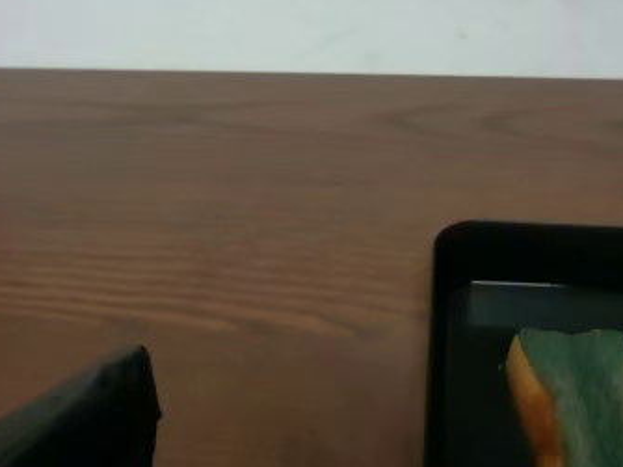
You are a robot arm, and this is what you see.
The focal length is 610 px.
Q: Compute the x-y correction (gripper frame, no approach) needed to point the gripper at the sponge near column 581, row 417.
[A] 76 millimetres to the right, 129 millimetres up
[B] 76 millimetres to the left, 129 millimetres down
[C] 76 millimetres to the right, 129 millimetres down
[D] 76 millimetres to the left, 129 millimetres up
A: [C]
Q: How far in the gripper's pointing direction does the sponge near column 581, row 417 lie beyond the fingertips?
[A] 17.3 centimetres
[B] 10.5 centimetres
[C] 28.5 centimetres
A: [B]
